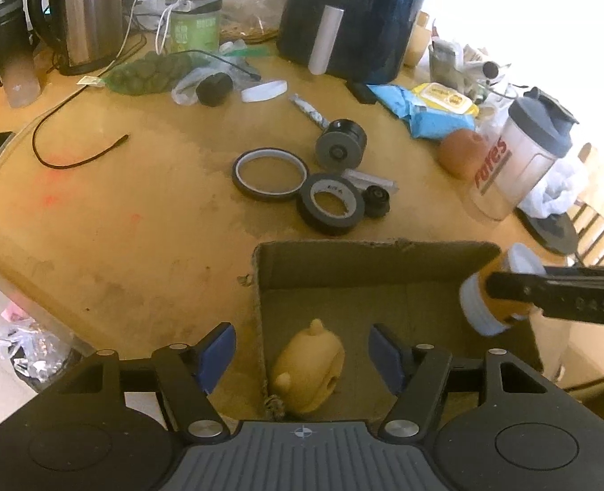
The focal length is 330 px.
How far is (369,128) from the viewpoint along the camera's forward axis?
0.492 metres

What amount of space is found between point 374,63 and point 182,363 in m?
0.617

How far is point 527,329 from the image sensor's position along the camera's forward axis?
235 mm

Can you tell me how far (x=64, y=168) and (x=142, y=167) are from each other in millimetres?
114

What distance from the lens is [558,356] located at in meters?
0.314

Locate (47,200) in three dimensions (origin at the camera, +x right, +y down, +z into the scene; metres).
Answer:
(-0.304, -0.056, 0.310)

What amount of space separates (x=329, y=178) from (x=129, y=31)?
663 millimetres

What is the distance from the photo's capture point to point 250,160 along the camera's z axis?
0.398 meters

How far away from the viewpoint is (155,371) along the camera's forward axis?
0.277ft

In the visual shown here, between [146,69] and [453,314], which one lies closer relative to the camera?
[453,314]

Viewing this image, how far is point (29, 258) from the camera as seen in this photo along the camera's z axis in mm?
265

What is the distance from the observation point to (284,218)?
355 mm

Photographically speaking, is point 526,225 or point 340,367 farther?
point 526,225

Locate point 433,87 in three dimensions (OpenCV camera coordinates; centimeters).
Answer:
(25.9, -31.3, 56.9)

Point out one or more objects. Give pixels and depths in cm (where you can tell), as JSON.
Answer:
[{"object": "open cardboard box", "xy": [377, 260], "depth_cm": 28.2}, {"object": "grey spool", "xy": [341, 144], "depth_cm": 37.9}, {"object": "black tape roll", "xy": [330, 202]}, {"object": "thin tape ring", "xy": [270, 173]}, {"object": "small black cap", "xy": [377, 200], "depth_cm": 36.7}, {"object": "black cable", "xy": [72, 165]}]

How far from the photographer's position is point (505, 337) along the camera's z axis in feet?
0.853

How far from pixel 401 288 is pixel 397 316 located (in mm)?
32

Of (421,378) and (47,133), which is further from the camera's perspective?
(47,133)
